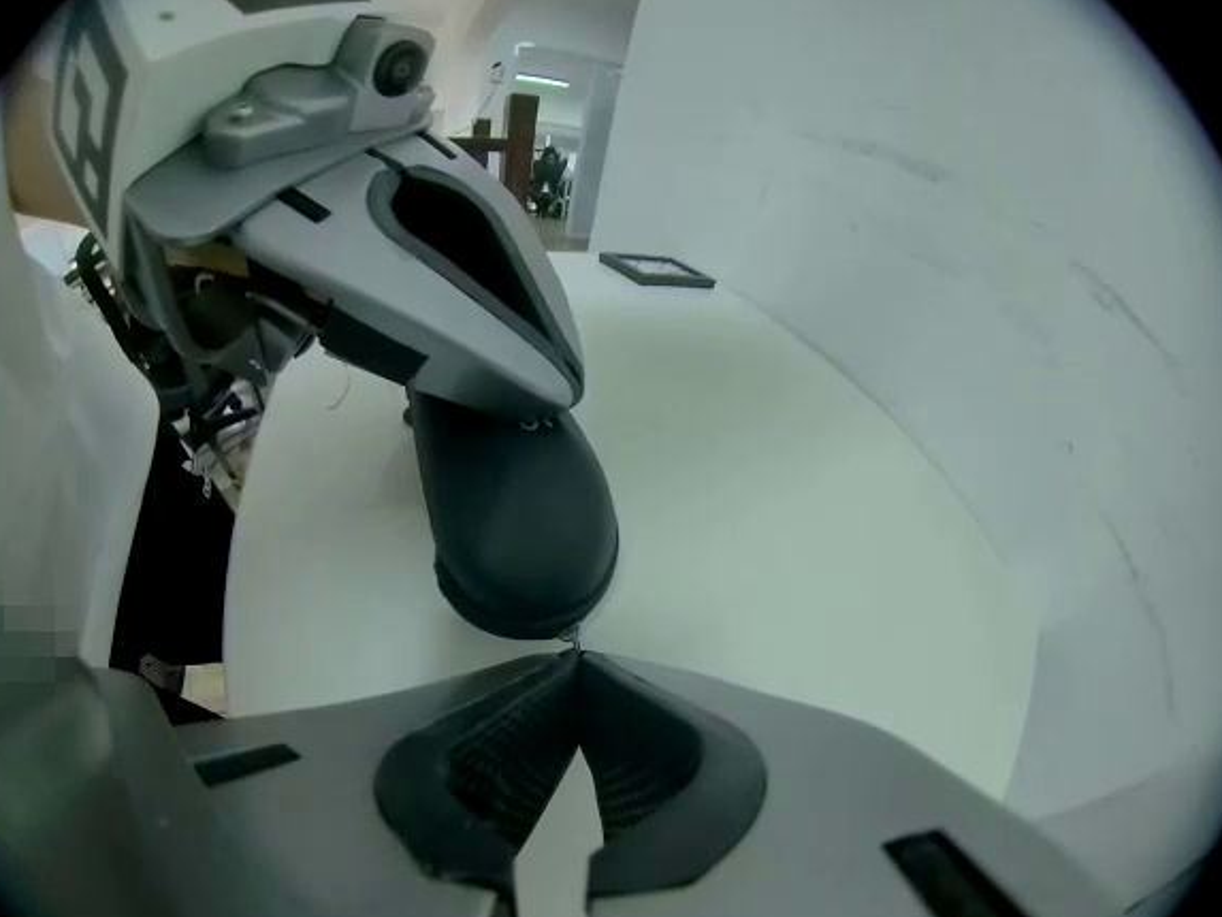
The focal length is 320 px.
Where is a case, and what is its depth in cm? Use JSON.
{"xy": [525, 525], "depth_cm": 9.7}
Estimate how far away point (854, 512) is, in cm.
19.5
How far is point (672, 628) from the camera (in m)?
0.135
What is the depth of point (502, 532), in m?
0.096
